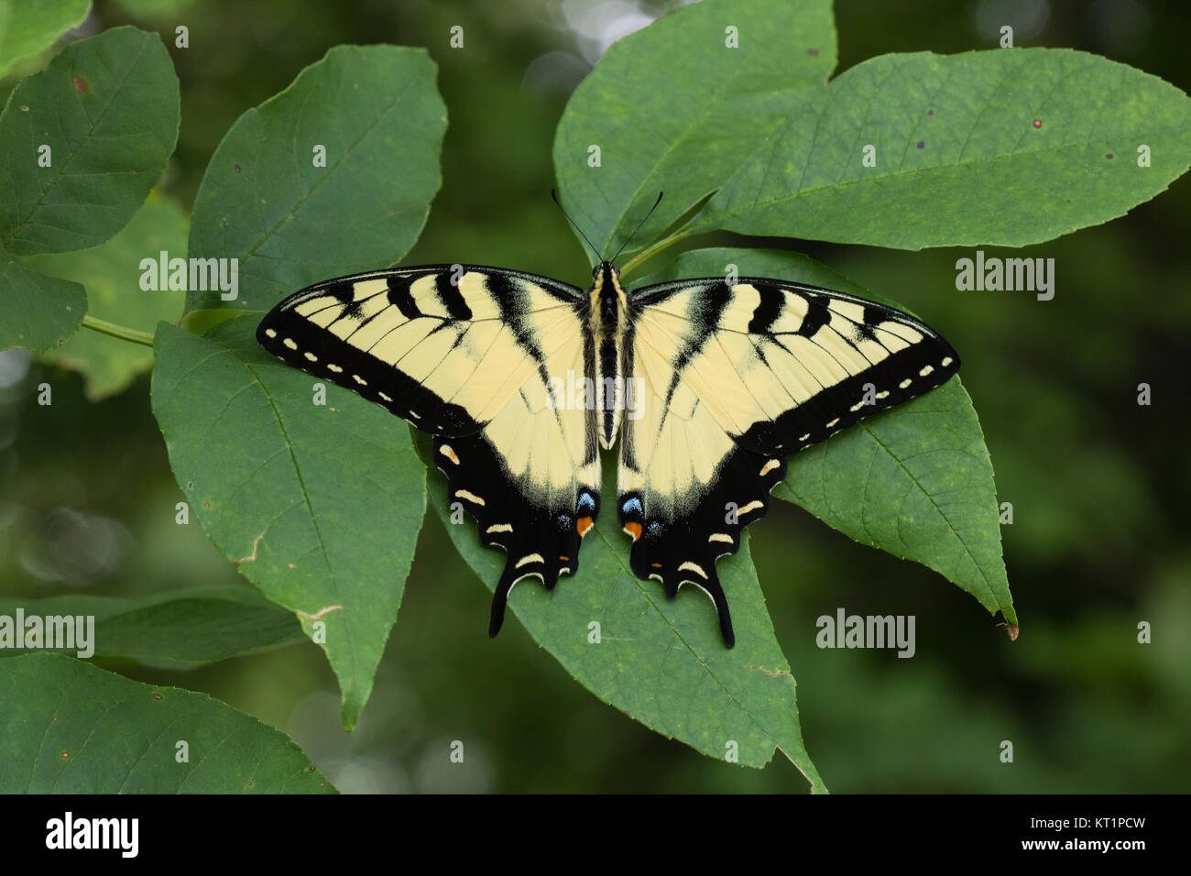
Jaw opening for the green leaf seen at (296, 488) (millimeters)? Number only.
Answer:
30
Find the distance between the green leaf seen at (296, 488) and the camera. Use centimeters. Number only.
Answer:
20.0
